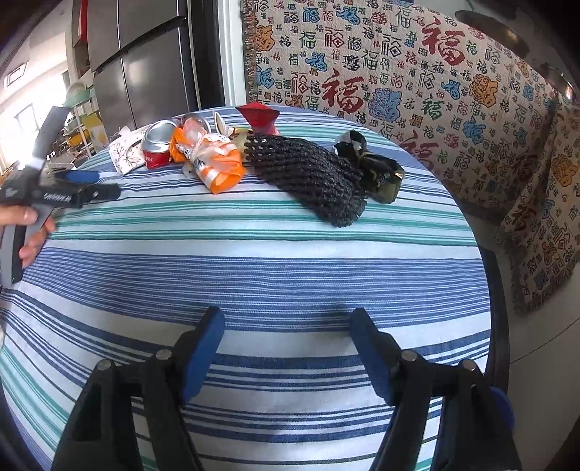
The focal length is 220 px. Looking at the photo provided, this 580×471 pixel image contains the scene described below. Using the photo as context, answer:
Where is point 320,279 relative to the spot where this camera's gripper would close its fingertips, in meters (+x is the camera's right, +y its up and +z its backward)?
(0.023, 0.017, -0.020)

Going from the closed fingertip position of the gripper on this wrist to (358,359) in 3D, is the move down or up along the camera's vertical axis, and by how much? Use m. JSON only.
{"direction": "down", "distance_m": 0.027}

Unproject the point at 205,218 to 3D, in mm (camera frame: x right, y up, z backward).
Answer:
(-69, 28, -187)

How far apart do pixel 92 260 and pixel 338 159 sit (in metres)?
0.252

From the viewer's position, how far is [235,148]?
0.201 metres

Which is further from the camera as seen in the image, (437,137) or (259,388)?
(437,137)

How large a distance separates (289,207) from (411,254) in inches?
4.43

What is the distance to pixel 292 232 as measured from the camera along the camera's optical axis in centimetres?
17.7

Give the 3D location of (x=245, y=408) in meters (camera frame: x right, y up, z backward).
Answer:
(-0.021, -0.085, -0.098)

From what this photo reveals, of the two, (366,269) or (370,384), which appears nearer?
(370,384)

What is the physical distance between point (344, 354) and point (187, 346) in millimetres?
86

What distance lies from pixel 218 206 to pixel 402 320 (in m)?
0.177

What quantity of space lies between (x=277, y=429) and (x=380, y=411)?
0.057 meters

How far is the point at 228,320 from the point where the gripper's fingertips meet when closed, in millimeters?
36

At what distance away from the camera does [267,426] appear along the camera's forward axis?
0.300ft

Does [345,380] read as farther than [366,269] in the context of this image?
No

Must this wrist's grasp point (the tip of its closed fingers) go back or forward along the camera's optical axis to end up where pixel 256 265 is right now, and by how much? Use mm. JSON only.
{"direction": "forward", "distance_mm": 28}

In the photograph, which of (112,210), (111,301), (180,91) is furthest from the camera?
(180,91)

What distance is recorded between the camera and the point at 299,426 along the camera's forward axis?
0.300ft

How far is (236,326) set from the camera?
0.128m

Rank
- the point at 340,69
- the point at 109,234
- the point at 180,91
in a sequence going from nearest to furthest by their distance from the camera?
the point at 109,234
the point at 340,69
the point at 180,91

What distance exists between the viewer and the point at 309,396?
0.103 metres

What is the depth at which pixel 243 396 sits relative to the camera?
0.102m

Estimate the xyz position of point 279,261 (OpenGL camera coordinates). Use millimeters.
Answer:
(-4, -8, -159)

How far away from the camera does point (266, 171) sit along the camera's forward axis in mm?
200

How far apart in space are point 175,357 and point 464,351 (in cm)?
17.5

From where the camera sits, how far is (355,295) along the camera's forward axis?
0.142 meters
